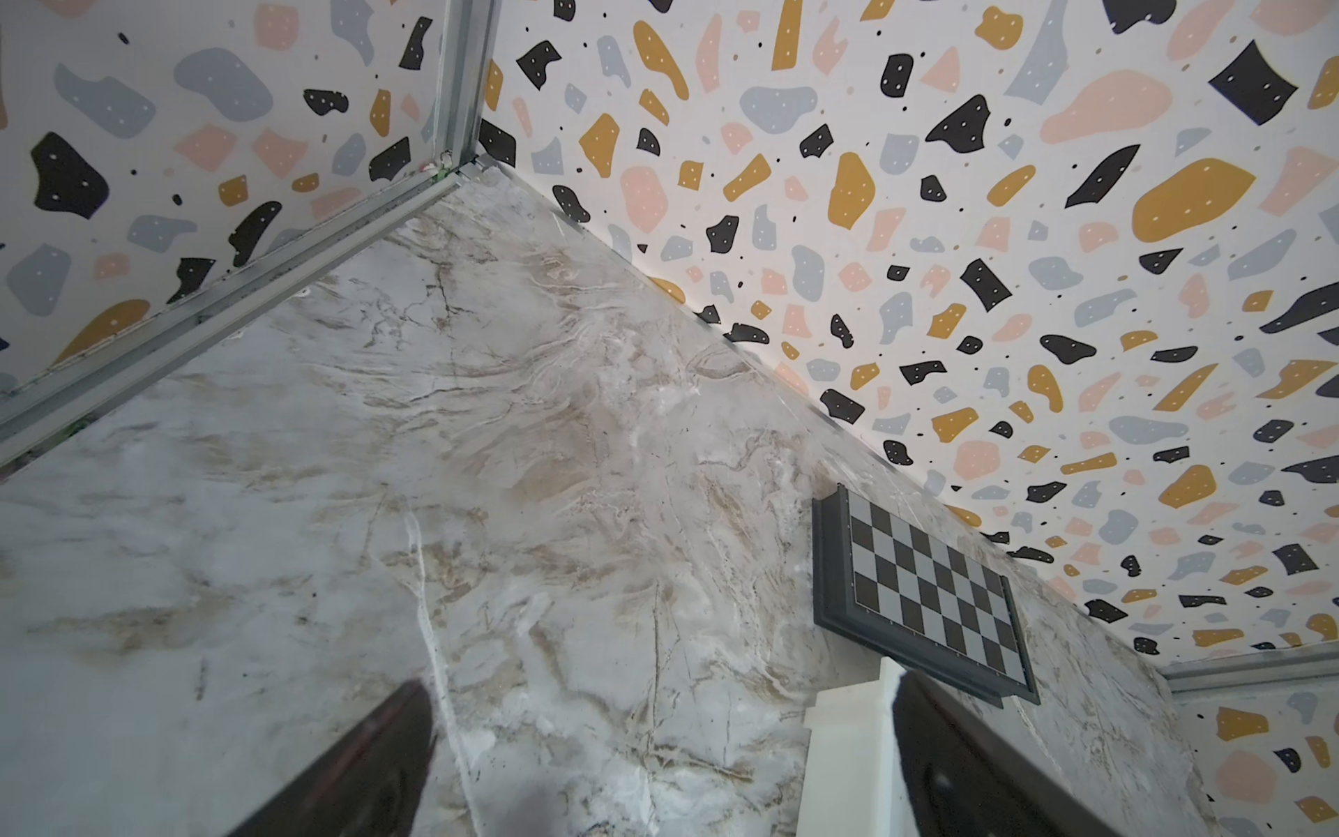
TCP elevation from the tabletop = 22.3 cm
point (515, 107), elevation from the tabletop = 4.6 cm
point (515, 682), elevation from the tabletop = 0.0 cm
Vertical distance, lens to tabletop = 31.8 cm
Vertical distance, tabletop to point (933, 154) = 23.8 cm
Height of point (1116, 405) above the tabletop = 19.2 cm
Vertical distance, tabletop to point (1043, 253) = 23.9 cm
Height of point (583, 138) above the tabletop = 6.4 cm
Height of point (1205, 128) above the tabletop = 34.9 cm
